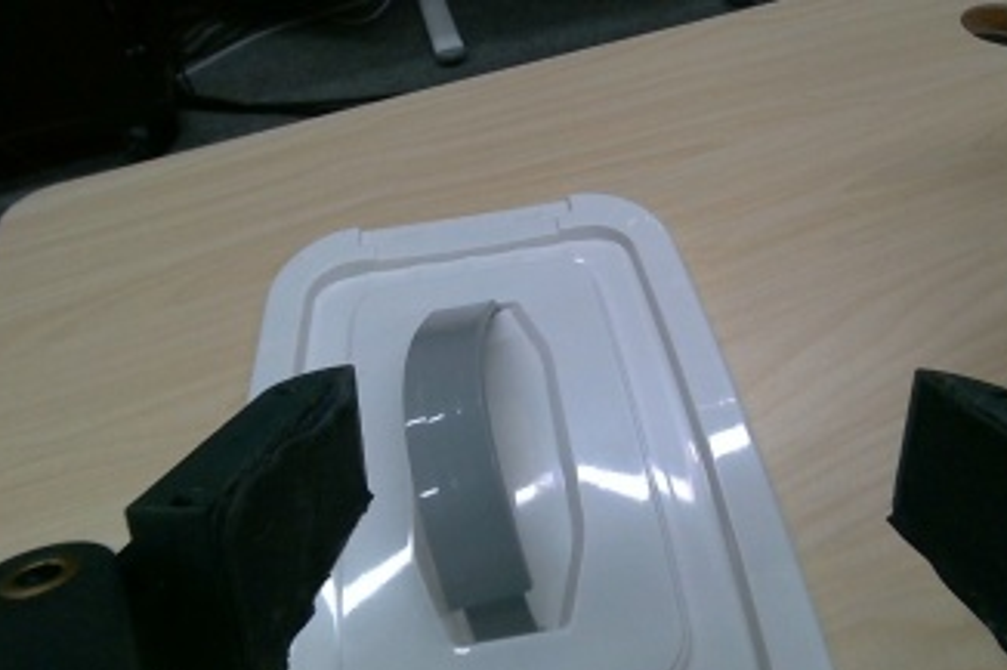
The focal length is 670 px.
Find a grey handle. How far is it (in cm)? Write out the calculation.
Position in the image: (467, 464)
Endpoints: (413, 479), (499, 470)
Size in the image = sqrt((499 - 413)^2 + (479 - 470)^2) = 86 px
Physical size: about 2.4 cm
Depth = focal length * physical size / size in the image = 670 * 2.4 / 86 = 18.7 cm
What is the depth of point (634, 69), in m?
0.38
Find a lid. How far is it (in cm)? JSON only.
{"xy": [659, 510], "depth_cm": 21.1}
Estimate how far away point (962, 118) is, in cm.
33.6
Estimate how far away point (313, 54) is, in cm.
165.3
